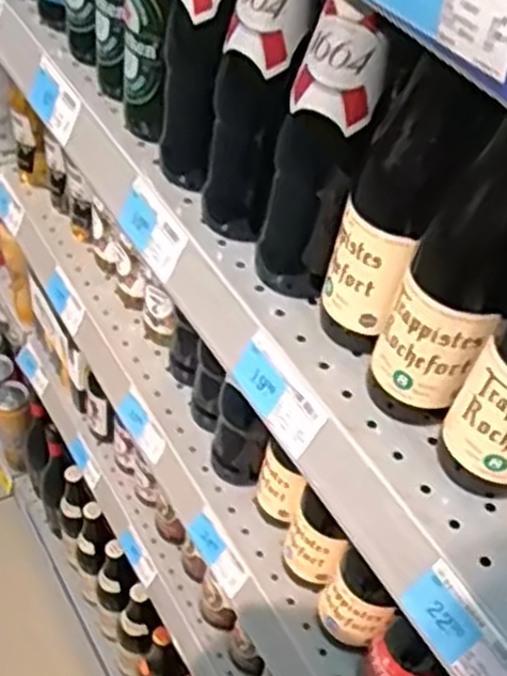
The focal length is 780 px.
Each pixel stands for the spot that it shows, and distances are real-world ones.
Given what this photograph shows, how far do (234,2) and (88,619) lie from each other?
3.590ft

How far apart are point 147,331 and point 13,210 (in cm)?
30.2

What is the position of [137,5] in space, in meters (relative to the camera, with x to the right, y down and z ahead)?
(-0.086, -0.227, 0.595)

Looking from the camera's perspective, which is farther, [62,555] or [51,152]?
[62,555]

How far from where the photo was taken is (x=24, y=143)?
0.976 m

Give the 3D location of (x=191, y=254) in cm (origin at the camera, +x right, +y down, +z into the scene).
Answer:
(-4.8, -5.6, 58.6)

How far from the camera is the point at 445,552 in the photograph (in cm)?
42.1

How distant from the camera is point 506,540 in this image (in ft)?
1.412

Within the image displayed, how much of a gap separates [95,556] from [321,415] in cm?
78.3

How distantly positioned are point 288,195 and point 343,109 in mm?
76

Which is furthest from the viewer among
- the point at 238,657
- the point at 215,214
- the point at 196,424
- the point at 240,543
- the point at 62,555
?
the point at 62,555

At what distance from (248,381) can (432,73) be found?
0.211 meters

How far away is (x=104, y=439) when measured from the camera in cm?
109.2

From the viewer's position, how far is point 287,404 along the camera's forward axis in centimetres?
50.7

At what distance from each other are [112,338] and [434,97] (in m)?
0.521

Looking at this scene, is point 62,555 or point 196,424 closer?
point 196,424

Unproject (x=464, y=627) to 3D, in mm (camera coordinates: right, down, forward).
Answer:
(111, 155, 410)

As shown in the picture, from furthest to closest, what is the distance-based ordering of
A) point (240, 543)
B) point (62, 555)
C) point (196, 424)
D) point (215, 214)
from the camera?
1. point (62, 555)
2. point (196, 424)
3. point (240, 543)
4. point (215, 214)

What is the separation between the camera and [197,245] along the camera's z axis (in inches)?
22.76

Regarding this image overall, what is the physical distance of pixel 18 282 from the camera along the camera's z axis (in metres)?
1.209

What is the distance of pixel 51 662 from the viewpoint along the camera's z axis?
1538 millimetres

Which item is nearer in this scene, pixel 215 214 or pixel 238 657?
pixel 215 214

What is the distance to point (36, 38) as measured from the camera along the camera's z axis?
0.759 m
